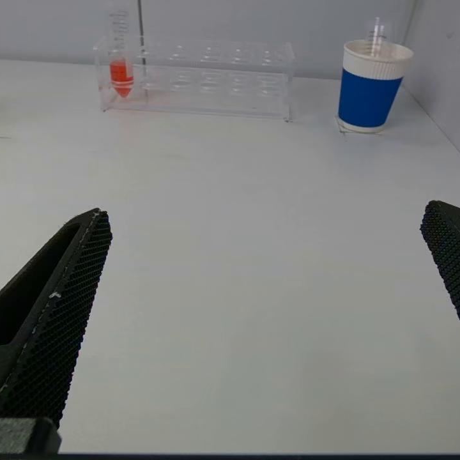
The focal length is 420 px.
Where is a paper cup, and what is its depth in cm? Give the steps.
Position in the image: (372, 72)
Edges: (371, 132), (378, 56)
Span in the image = √((378 − 371)² + (132 − 56)²) = 76 px
Real span ≈ 8.8 cm
Depth = focal length × real span ÷ span in the image = 420 × 8.8 ÷ 76 = 48.6 cm
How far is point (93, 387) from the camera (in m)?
0.229
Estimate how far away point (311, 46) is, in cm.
64.4
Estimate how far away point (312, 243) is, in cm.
33.6
